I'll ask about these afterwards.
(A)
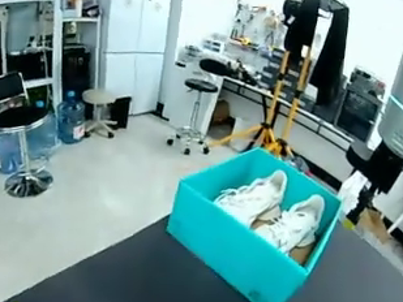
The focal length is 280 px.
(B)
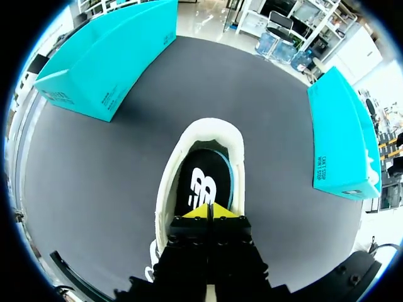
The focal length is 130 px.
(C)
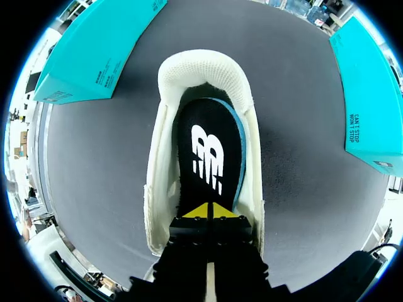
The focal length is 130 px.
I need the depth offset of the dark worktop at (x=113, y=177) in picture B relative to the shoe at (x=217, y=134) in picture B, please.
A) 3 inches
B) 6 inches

A)

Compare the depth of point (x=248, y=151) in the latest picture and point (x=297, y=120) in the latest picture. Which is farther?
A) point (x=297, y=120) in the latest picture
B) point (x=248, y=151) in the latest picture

A)

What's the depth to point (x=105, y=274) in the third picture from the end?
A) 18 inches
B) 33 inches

A)

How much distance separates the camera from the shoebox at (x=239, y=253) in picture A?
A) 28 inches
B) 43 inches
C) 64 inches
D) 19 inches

D)

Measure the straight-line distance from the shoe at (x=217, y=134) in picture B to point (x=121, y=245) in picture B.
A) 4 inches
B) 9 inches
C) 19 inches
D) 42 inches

B)

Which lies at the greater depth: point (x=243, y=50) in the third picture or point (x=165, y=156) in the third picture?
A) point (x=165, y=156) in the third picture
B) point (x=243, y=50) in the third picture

B)

